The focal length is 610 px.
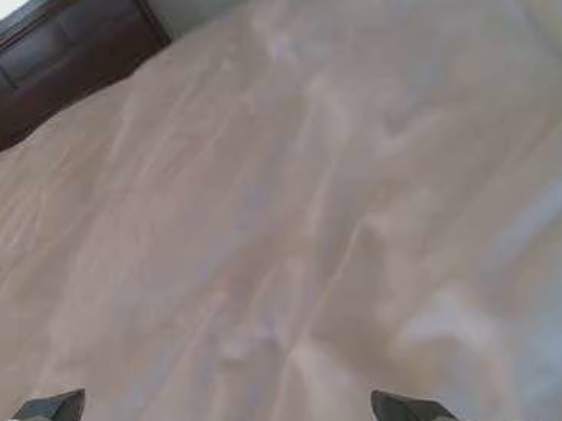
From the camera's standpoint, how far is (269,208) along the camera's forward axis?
1.620 ft

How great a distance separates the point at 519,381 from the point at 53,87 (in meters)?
2.956

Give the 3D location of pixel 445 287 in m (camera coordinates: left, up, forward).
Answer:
(-0.080, -0.039, 0.310)

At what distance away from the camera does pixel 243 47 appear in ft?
3.314

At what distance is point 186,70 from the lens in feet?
3.589

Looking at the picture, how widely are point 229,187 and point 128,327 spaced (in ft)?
0.573

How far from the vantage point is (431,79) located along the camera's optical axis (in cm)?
53.0

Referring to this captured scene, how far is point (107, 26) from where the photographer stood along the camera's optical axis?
2816mm

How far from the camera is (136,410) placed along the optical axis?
351mm

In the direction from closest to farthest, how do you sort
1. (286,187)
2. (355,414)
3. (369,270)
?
(355,414), (369,270), (286,187)

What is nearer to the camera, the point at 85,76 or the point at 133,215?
the point at 133,215

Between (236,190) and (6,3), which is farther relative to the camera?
(6,3)

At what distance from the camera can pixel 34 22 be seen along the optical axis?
2.747 metres

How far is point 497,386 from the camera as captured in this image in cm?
25.6

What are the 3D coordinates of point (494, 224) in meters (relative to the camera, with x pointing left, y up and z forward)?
(-0.108, -0.008, 0.326)

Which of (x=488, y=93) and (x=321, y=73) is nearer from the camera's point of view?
(x=488, y=93)

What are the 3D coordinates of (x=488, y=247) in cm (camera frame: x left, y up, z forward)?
(-10.2, -1.9, 31.4)

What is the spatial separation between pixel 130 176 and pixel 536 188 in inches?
20.33

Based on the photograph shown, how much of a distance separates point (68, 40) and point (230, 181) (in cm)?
255.1

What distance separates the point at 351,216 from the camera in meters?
0.426

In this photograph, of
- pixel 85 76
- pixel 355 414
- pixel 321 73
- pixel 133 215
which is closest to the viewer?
pixel 355 414

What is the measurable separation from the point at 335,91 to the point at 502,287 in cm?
35.8

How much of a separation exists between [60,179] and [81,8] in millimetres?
2169
